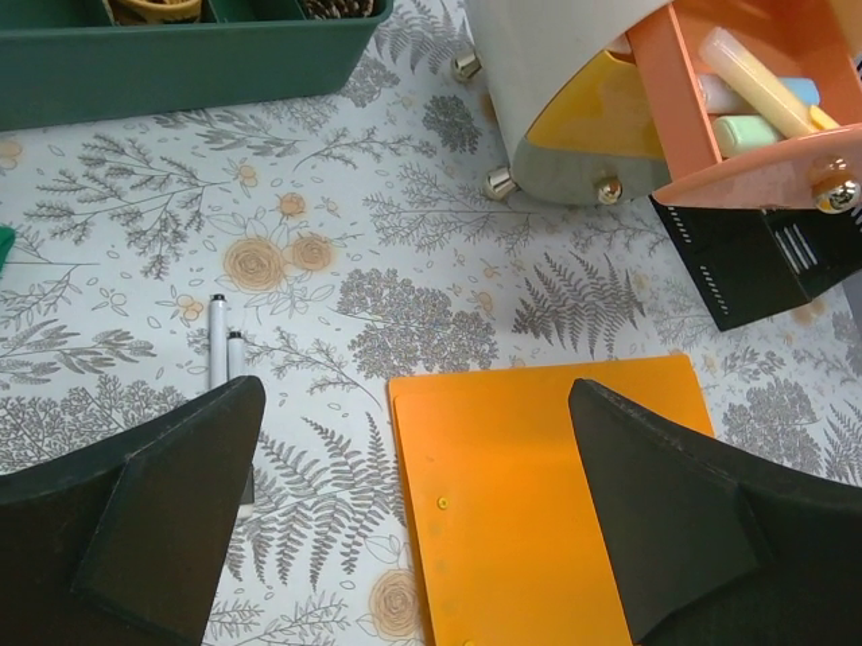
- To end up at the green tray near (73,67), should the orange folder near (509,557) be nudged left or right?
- left
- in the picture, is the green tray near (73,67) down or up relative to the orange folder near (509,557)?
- up
